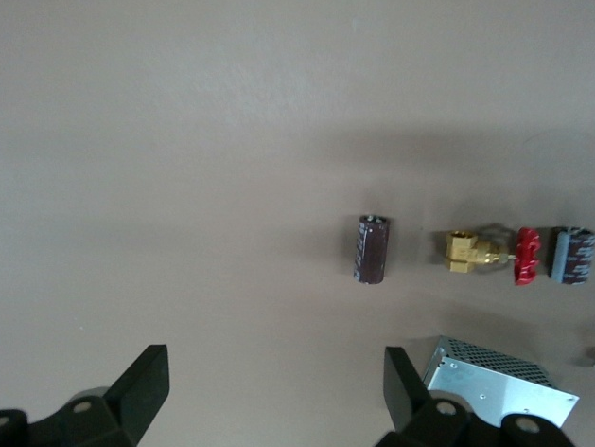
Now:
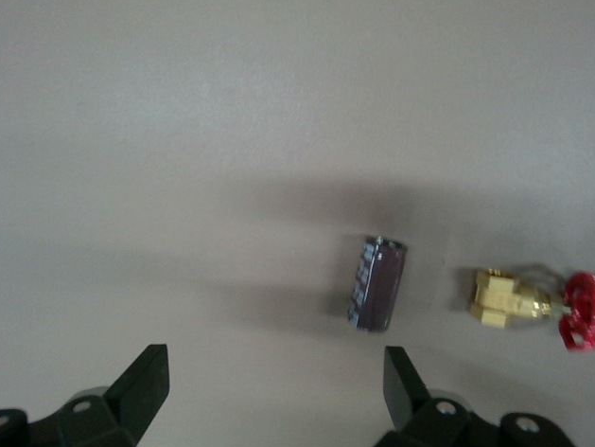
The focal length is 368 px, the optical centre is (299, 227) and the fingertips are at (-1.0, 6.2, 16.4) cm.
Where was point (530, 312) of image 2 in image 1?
[484, 260]
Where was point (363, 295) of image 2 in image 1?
[361, 258]
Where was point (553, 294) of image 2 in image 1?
[503, 246]
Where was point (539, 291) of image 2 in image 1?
[492, 244]
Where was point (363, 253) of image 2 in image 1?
[359, 228]
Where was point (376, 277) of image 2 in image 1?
[369, 245]
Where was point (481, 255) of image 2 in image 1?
[450, 221]
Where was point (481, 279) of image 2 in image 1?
[448, 239]
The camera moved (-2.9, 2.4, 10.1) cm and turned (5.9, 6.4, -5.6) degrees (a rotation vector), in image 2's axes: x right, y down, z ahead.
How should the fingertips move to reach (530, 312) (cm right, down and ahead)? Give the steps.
Same point in image 1: (484, 260)
Lens distortion: small
Corrected for the turn = (484, 260) rotated by (-5.9, -6.4, 5.6) degrees = (432, 312)
Disparity in x = 432 - 530 = -98 px
Pixels from centre = 432 - 299 = 133 px
Depth = (focal length × move right - pixels from centre × move ahead) / disparity = (368 × (-2.9) - 133 × 10.1) / (-98) = (-1067.2 - 1343.3) / (-98) = -2410.5 / (-98) = 24.6 cm
Right of the camera ≈ 15.6 cm
Down from the camera ≈ 5.7 cm
From the fingertips = (right, down, depth) - fingertips = (15.6, 5.7, 24.6) - (-1.0, 6.2, 16.4) = (16.6, -0.5, 8.2) cm
If I closed now, would that point be between the fingertips? no
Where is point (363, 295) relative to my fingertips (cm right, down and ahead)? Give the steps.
Same point in image 1: (361, 258)
Lens distortion: small
Corrected for the turn = (361, 258) rotated by (-5.9, -6.4, 5.6) degrees = (315, 300)
Disparity in x = 315 - 363 = -48 px
Pixels from centre = 315 - 299 = 16 px
Depth = (focal length × move right - pixels from centre × move ahead) / disparity = (368 × (-2.9) - 16 × 10.1) / (-48) = (-1067.2 - 161.6) / (-48) = -1228.8 / (-48) = 25.6 cm
Right of the camera = (x - centre x) × depth / focal length = (363 - 299) × 25.6 / 368 = 4.5 cm
Down from the camera = (y - centre y) × depth / focal length = (295 - 227) × 25.6 / 368 = 4.7 cm
From the fingertips = (right, down, depth) - fingertips = (4.5, 4.7, 25.6) - (-1.0, 6.2, 16.4) = (5.5, -1.5, 9.2) cm
If I closed now, would that point be between the fingertips? no
